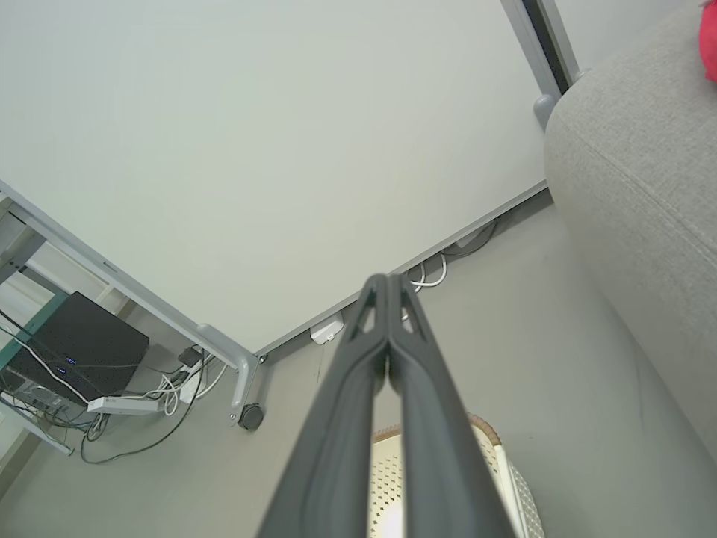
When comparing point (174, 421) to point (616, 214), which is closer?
point (616, 214)

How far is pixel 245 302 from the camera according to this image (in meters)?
0.944

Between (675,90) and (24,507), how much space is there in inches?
102.52

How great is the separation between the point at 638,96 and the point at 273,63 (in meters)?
0.550

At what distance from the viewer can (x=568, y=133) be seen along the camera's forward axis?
0.362m

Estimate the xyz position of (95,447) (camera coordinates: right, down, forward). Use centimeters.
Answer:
(-111.2, 75.3, 159.1)

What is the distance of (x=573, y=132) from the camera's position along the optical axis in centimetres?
35.1

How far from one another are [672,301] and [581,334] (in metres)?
0.374

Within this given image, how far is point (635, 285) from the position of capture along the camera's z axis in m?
0.270

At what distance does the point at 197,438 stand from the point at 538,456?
3.226ft

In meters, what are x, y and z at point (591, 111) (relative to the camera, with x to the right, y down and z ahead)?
(0.230, -0.157, 0.337)

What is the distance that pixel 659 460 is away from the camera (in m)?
0.386

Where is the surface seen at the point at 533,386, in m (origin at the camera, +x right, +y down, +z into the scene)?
(0.273, 0.185, 0.547)

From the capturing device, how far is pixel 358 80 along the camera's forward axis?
25.01 inches

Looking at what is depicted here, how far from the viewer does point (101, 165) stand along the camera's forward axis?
2.426 feet

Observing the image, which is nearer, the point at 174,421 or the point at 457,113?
the point at 457,113

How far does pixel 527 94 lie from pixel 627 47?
29.3cm

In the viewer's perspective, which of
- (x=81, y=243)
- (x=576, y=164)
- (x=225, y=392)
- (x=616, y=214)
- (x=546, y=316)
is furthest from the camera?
(x=225, y=392)

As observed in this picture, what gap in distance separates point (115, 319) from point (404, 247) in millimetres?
1985

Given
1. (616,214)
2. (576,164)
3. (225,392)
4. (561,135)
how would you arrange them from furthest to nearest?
(225,392) → (561,135) → (576,164) → (616,214)

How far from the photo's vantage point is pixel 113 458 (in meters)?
1.402

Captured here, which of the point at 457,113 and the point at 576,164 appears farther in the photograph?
the point at 457,113

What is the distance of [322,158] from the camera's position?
720 mm
